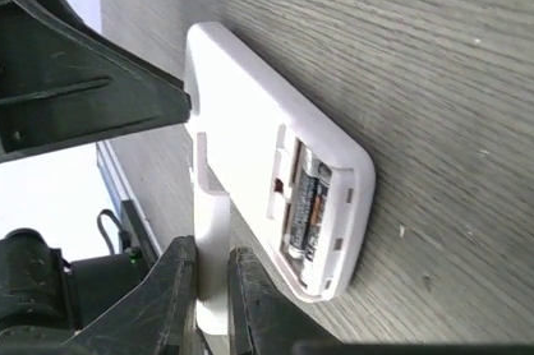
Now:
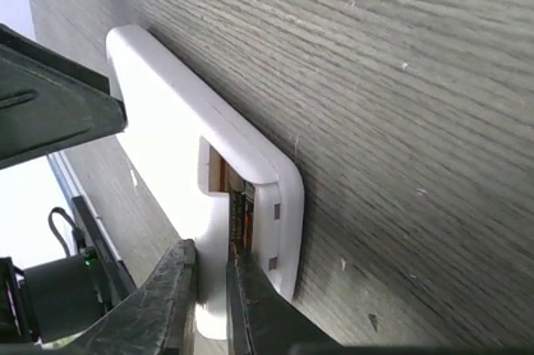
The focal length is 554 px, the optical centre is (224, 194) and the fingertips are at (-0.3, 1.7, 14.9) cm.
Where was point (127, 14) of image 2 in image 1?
[207, 17]
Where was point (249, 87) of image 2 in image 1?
[325, 75]
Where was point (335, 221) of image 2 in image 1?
[398, 191]
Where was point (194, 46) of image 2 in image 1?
[274, 43]
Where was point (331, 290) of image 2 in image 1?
[389, 259]
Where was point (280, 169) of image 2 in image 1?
[353, 152]
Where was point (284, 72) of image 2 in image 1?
[360, 58]
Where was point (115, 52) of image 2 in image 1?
[195, 46]
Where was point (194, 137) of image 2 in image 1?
[269, 118]
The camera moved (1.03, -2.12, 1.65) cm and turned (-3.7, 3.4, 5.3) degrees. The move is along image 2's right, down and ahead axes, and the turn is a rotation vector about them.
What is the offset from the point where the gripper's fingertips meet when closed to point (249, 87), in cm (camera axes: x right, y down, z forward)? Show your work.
Same point in image 1: (325, 75)
Lens distortion: small
With the camera's turn undone = (325, 75) rotated by (3.7, -3.4, -5.3) degrees = (280, 31)
Shift in y = 31 - 87 = -56 px
Pixels from centre = 31 - 194 = -163 px
Depth = (focal length * move down - pixels from centre * move ahead) / shift = (554 * (-2.12) - (-163) * 1.65) / (-56) = (-1174.48 - (-268.95)) / (-56) = -905.53 / (-56) = 16.2 cm
Right of the camera = (x - centre x) * depth / focal length = (249 - 224) * 16.2 / 554 = 0.7 cm
Down from the camera = (y - centre y) * depth / focal length = (87 - 194) * 16.2 / 554 = -3.1 cm
From the fingertips = (right, down, depth) - fingertips = (0.7, -3.1, 16.2) - (-0.3, 1.7, 14.9) = (1.0, -4.8, 1.3) cm
Between the fingers? no
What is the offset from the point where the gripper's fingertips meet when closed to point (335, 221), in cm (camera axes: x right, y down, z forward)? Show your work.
Same point in image 1: (398, 191)
Lens distortion: small
With the camera's turn undone = (398, 191) rotated by (3.7, -3.4, -5.3) degrees = (360, 141)
Shift in y = 141 - 221 = -80 px
Pixels from centre = 141 - 194 = -53 px
Depth = (focal length * move down - pixels from centre * move ahead) / shift = (554 * (-2.12) - (-53) * 1.65) / (-80) = (-1174.48 - (-87.45)) / (-80) = -1087.03 / (-80) = 13.6 cm
Right of the camera = (x - centre x) * depth / focal length = (335 - 224) * 13.6 / 554 = 2.7 cm
Down from the camera = (y - centre y) * depth / focal length = (221 - 194) * 13.6 / 554 = 0.7 cm
From the fingertips = (right, down, depth) - fingertips = (2.7, 0.7, 13.6) - (-0.3, 1.7, 14.9) = (3.0, -1.0, -1.3) cm
Between the fingers? maybe
